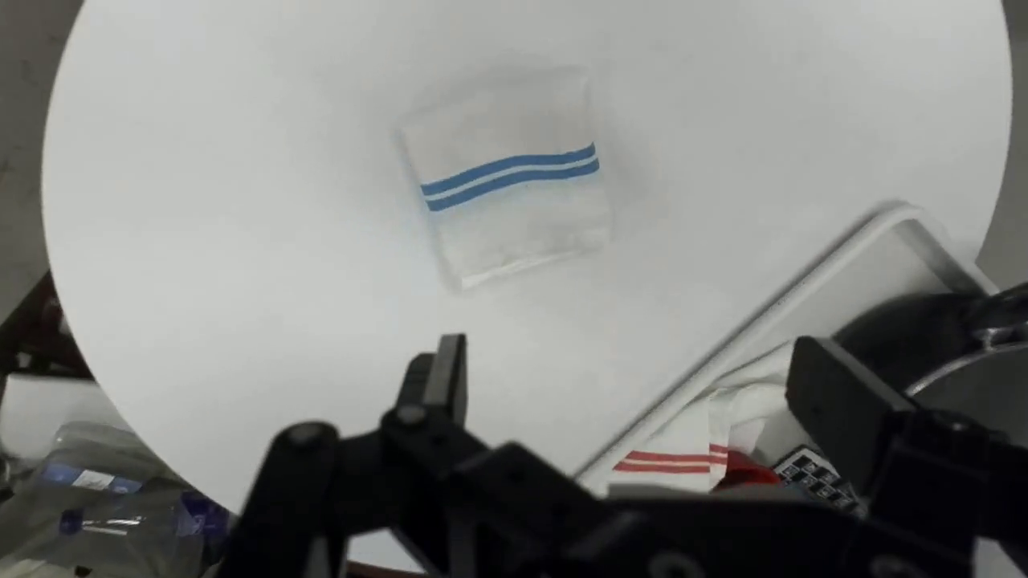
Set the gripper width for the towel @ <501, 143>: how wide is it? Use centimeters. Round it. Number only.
16

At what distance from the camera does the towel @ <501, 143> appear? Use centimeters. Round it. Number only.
49

